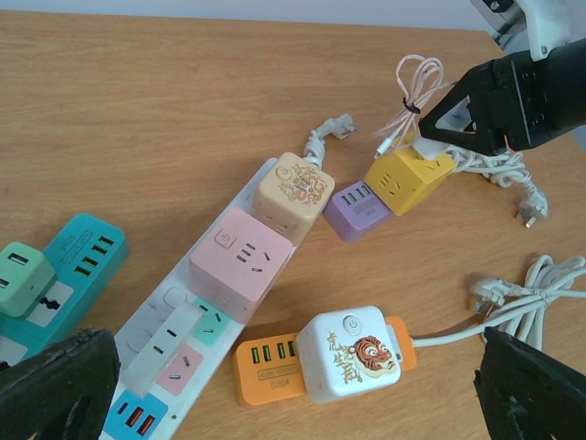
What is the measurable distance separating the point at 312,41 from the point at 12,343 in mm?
541

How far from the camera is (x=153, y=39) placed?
508mm

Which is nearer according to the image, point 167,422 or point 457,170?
point 167,422

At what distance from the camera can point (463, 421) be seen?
0.354 metres

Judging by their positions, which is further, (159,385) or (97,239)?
(97,239)

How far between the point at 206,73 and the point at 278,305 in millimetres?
321

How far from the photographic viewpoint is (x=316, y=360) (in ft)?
0.883

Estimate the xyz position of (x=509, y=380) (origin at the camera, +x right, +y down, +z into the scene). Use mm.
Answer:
(45, 33, 80)

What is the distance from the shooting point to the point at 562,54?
9.64 inches

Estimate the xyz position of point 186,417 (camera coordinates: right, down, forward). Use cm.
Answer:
(-8.3, 15.5, 30.0)

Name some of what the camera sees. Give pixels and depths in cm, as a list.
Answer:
- pink cube (241, 261): 28.3 cm
- long white strip (168, 337): 24.4 cm
- teal strip (75, 263): 30.9 cm
- beige cube (293, 192): 32.7 cm
- white tiger cube (354, 355): 26.6 cm
- orange strip (266, 372): 30.3 cm

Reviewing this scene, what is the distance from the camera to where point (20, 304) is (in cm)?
26.1

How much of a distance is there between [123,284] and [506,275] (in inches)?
16.54

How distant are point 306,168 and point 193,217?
0.426 feet

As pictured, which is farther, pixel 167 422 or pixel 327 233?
pixel 327 233

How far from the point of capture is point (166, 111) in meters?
0.451

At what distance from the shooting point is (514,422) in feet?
0.263

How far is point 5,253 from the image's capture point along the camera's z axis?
0.840 ft
